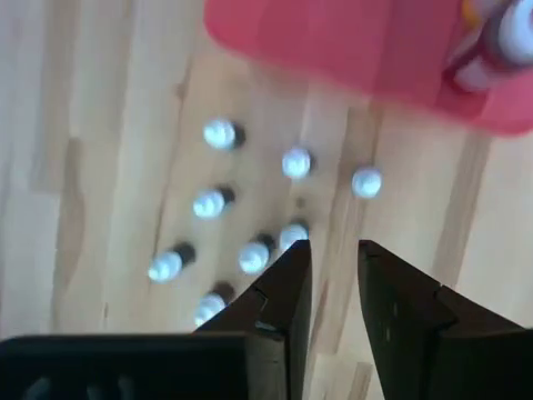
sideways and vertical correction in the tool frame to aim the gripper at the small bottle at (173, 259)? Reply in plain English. Aligning the claw with the small bottle at (173, 259) in gripper coordinates takes 102 mm to the left and 70 mm down.
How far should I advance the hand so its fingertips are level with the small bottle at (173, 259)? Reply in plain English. Only counting the approach direction, the small bottle at (173, 259) is forward of the fingertip plane by 120 mm.
